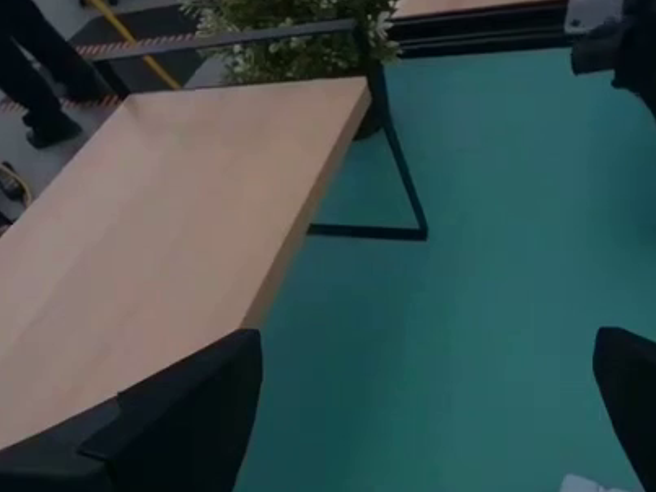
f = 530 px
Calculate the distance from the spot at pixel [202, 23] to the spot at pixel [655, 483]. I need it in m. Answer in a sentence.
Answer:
The distance is about 0.418 m.
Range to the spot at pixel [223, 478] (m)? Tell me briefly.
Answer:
Looks like 0.089 m.
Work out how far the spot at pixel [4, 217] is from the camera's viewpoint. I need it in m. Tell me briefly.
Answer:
Depth: 2.456 m.
